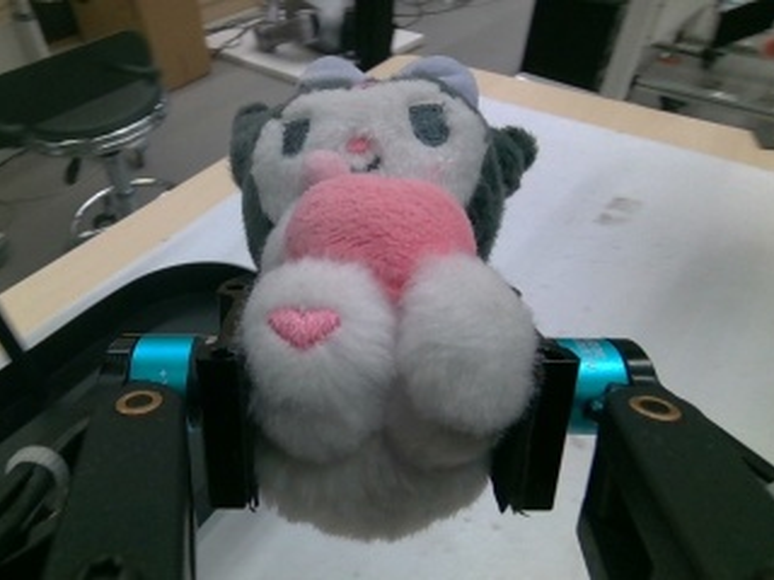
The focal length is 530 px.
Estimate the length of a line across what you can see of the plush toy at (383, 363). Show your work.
True size ≈ 7.6 cm
Opposite edges: (383, 80), (383, 537)
Size in pixels = 537 - 80 = 457 px
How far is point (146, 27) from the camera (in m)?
2.079
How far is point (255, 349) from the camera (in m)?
0.073
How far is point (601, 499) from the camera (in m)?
0.073
